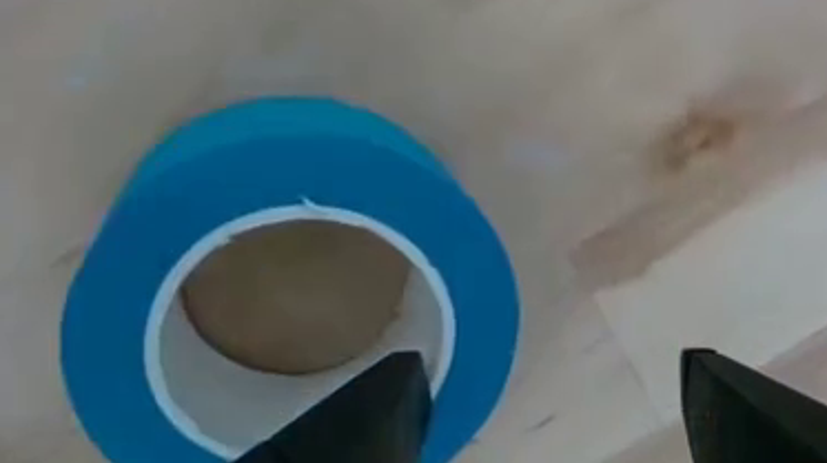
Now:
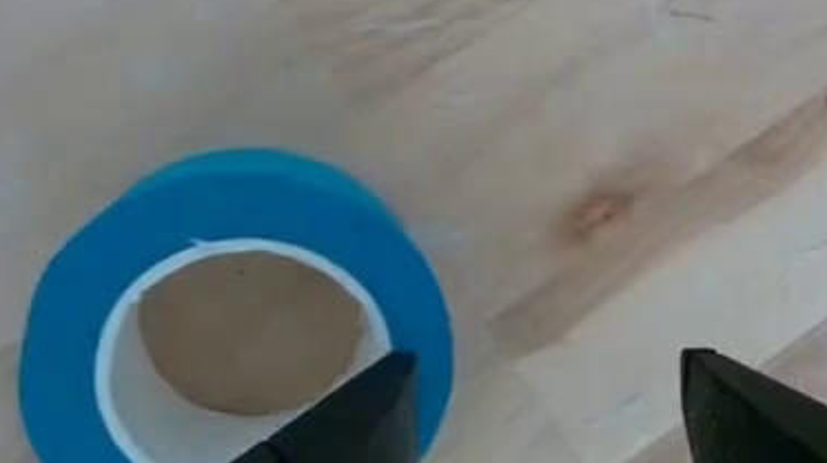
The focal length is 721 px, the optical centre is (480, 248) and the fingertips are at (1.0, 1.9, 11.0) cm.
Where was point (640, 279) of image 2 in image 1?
[732, 213]
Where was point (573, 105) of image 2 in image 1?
[681, 19]
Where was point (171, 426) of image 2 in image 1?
[217, 388]
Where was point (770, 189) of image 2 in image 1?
out of view
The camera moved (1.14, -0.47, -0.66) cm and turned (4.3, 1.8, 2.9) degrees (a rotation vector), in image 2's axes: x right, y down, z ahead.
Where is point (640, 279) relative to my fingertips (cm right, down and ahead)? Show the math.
Same point in image 1: (732, 213)
Lens distortion: small
Corrected for the turn = (732, 213) rotated by (-4.3, -1.8, -2.9) degrees = (706, 255)
Parallax in x = 706 - 640 = 66 px
Pixels from centre = 706 - 480 = 226 px
Depth = (focal length * move right - pixels from centre * move ahead) / parallax = (721 * 1.14 - 226 * (-0.66)) / 66 = (821.94 - (-149.16)) / 66 = 971.1 / 66 = 14.7 cm
Right of the camera = (x - centre x) * depth / focal length = (640 - 480) * 14.7 / 721 = 3.3 cm
Down from the camera = (y - centre y) * depth / focal length = (279 - 248) * 14.7 / 721 = 0.6 cm
From the fingertips = (right, down, depth) - fingertips = (3.3, 0.6, 14.7) - (1.0, 1.9, 11.0) = (2.3, -1.3, 3.7) cm
If I closed now, would that point be between the fingertips? no
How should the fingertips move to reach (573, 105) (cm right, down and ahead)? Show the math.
Same point in image 1: (681, 19)
Lens distortion: small
Corrected for the turn = (681, 19) rotated by (-4.3, -1.8, -2.9) degrees = (643, 70)
Parallax in x = 643 - 573 = 70 px
Pixels from centre = 643 - 480 = 163 px
Depth = (focal length * move right - pixels from centre * move ahead) / parallax = (721 * 1.14 - 163 * (-0.66)) / 70 = (821.94 - (-107.58)) / 70 = 929.52 / 70 = 13.3 cm
Right of the camera = (x - centre x) * depth / focal length = (573 - 480) * 13.3 / 721 = 1.7 cm
Down from the camera = (y - centre y) * depth / focal length = (105 - 248) * 13.3 / 721 = -2.6 cm
From the fingertips = (right, down, depth) - fingertips = (1.7, -2.6, 13.3) - (1.0, 1.9, 11.0) = (0.7, -4.5, 2.3) cm
If I closed now, would that point be between the fingertips? no
